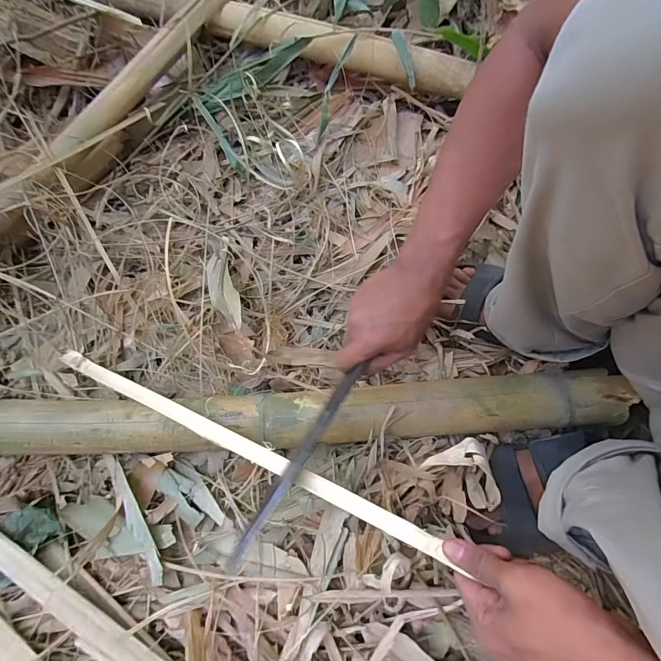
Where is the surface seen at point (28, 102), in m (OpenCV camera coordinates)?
(-0.473, -0.357, 0.612)

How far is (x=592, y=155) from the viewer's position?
175 millimetres

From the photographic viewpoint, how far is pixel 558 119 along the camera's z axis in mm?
180

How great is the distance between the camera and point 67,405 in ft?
1.54

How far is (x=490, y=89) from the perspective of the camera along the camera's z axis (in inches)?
12.60

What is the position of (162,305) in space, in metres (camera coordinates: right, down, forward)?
(-0.230, -0.035, 0.537)

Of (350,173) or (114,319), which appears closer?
(114,319)

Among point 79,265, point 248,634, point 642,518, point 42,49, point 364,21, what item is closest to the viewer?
point 642,518

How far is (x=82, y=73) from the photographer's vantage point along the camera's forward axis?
615 millimetres

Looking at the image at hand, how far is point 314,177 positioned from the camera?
57.8 centimetres

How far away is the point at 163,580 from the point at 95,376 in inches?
10.02

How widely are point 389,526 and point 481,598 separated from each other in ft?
0.27

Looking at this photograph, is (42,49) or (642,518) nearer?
(642,518)

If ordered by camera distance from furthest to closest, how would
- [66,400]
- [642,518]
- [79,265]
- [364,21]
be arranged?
[364,21], [79,265], [66,400], [642,518]

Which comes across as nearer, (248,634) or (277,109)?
(248,634)

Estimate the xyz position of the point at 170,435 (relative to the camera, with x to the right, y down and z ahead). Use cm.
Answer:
(-18.3, 12.0, 44.7)

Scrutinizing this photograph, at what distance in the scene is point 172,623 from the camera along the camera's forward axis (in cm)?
40.7

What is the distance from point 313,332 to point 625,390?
0.37 meters

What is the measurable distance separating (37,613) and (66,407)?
225mm

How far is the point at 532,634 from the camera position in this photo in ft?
0.79

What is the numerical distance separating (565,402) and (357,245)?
1.056ft

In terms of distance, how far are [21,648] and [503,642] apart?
473 mm

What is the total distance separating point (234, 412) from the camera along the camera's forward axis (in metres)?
0.45
